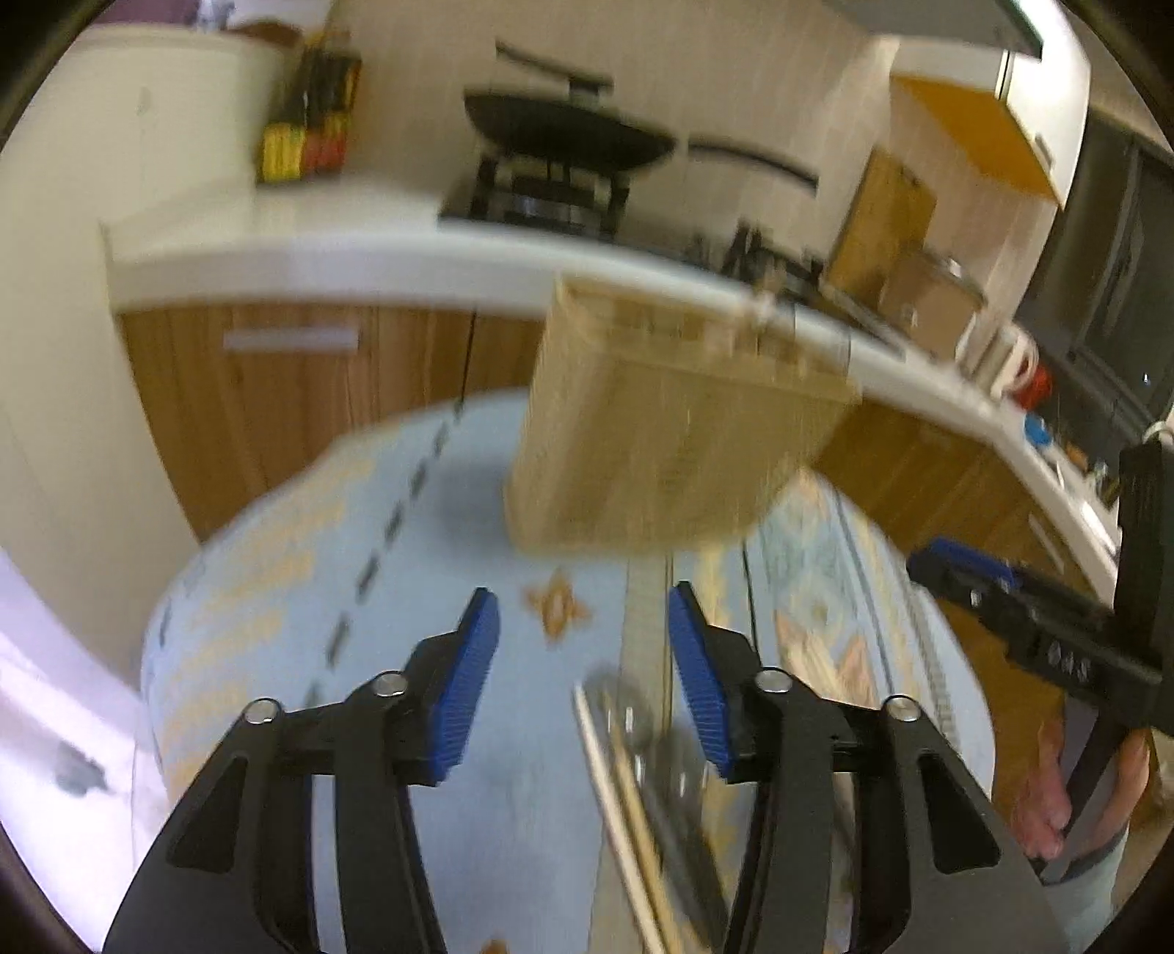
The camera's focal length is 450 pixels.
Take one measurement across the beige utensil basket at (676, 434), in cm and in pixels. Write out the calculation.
Physical span ≈ 15.7 cm
Edges: (662, 553), (709, 310)
Span in pixels = sqrt((709 - 662)^2 + (553 - 310)^2) = 248 px
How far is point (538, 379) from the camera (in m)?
0.226
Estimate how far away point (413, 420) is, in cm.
31.9
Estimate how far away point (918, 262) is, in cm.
74.8
